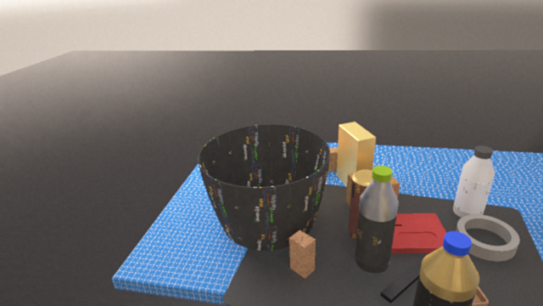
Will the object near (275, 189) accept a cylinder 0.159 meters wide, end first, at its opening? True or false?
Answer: true
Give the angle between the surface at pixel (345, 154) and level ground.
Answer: around 90 degrees
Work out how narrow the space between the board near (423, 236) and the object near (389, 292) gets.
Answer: around 0.027 meters
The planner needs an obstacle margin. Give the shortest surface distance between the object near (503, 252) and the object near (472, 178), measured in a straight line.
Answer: around 0.012 meters
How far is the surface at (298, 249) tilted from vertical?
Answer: around 1 degree
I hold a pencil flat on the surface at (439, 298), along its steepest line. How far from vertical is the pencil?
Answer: around 0 degrees
